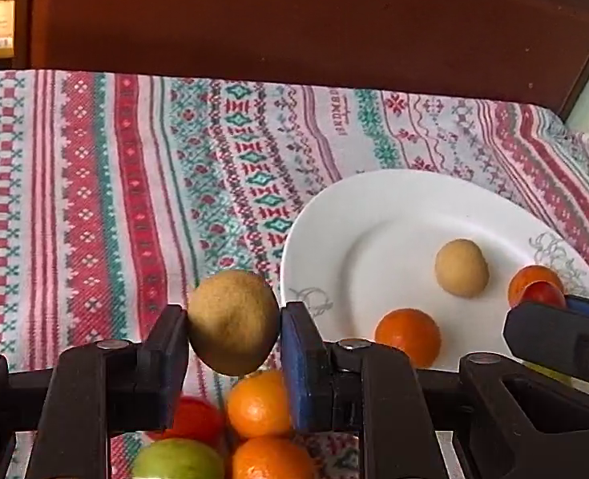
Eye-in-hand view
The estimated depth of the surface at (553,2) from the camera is 40cm.
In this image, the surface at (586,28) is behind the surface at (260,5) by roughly 8cm.
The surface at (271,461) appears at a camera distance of 19cm.
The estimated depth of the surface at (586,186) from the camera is 42cm.
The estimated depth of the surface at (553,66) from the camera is 45cm.
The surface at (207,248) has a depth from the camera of 29cm.
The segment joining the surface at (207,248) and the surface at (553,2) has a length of 32cm.
